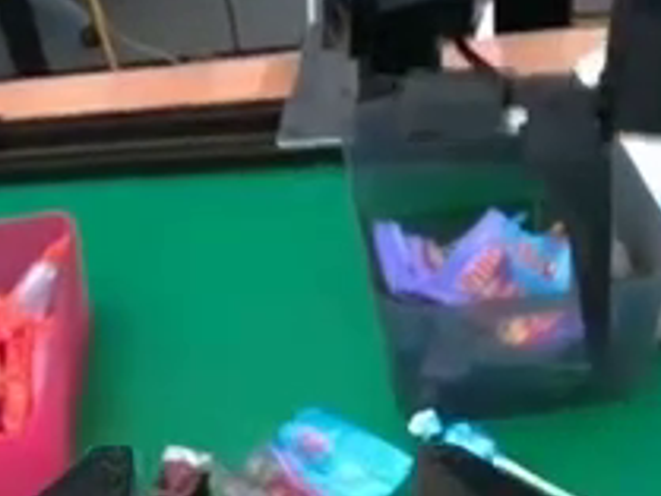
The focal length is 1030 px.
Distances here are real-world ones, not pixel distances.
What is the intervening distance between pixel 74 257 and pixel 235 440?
0.471ft

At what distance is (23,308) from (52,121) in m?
0.294

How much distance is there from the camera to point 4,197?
74.5 cm

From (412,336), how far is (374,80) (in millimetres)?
242

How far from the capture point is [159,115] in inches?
31.01

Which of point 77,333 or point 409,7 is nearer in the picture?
point 77,333

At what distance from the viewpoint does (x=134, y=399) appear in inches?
21.98

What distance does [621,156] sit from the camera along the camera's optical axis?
0.563 meters

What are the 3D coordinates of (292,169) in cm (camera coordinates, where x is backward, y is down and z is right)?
(-72.8, -5.5, -2.9)

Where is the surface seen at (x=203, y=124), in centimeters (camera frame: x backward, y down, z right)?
(-77.2, -9.2, -9.7)

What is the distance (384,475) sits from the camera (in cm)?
48.6

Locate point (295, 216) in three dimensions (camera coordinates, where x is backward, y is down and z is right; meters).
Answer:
(-0.683, -0.020, -0.025)

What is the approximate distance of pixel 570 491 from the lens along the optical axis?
0.486 m

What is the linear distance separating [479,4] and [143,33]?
2.295m

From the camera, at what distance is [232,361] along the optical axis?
0.576 meters

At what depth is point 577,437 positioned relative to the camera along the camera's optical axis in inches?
20.17

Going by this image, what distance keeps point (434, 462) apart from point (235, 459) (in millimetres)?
431

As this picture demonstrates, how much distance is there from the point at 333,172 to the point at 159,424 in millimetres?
248

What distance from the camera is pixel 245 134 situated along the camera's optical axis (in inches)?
29.58
